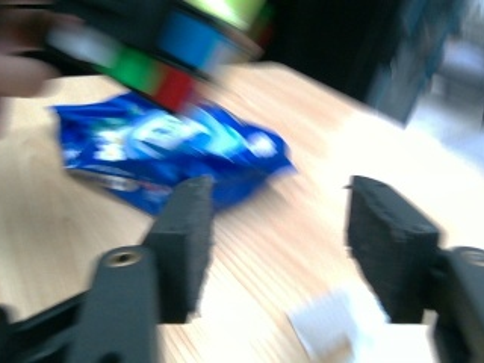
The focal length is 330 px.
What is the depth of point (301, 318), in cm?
20.8
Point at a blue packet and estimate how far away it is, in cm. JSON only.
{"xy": [136, 148], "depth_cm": 29.7}
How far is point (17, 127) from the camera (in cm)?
31.3
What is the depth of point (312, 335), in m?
0.20
